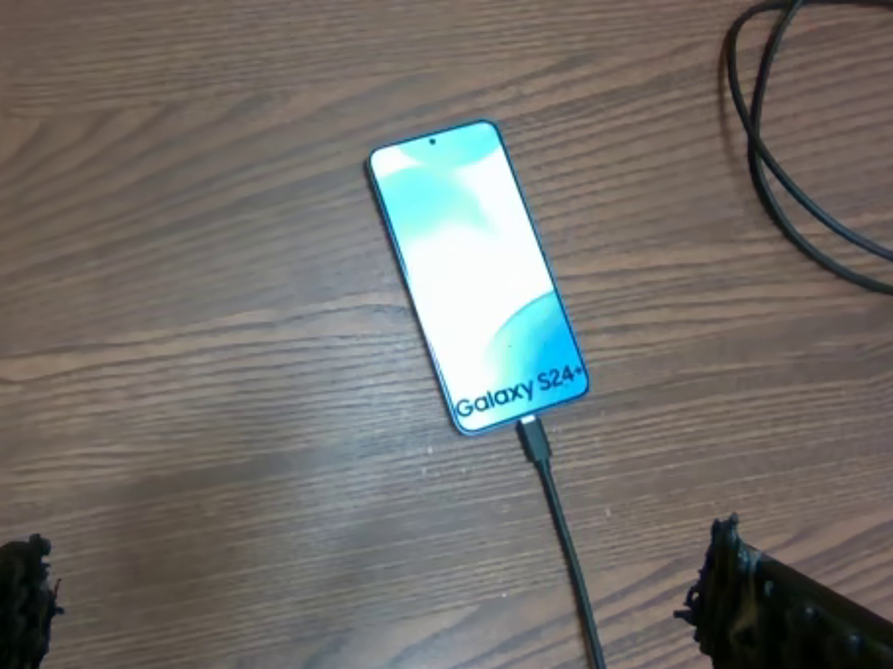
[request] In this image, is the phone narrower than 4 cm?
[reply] no
